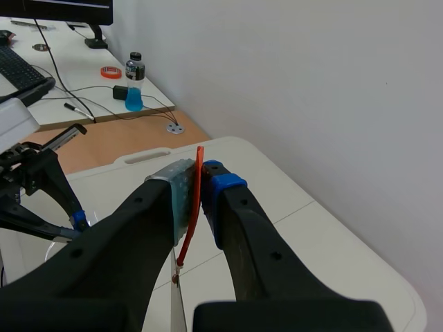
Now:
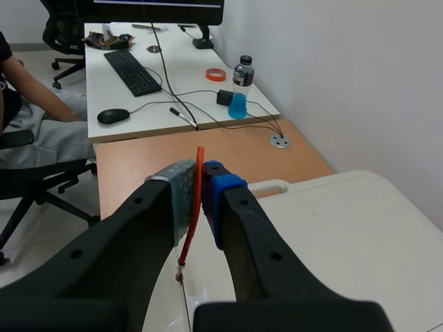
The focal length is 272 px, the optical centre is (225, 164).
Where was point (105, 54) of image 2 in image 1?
out of view
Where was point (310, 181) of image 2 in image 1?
[189, 146]
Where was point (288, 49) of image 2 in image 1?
[175, 47]
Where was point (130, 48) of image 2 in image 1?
[11, 45]
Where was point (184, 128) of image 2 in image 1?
[81, 121]
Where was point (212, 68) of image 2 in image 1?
[107, 66]
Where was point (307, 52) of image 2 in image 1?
[189, 50]
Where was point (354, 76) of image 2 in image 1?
[225, 67]
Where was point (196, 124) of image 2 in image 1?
[93, 117]
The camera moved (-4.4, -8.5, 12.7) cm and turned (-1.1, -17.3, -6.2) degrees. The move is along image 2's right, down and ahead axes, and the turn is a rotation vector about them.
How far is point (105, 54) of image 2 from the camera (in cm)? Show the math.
Match in image 1: out of view, so can't triangulate
Depth by eye ≈ 122.1 cm
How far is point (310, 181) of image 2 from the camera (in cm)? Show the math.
Match in image 1: (189, 146)
Lens distortion: small
With the camera's turn undone = (189, 146) rotated by (1.1, 17.3, 6.2) degrees = (274, 141)
Disparity in y = 141 - 181 = -40 px
Pixels from centre = 141 - 164 = -23 px
Depth = (focal length × move down - pixels from centre × move ahead) / disparity = (272 × (-8.5) - (-23) × 12.7) / (-40) = (-2312 - (-292.1)) / (-40) = -2019.9 / (-40) = 50.5 cm
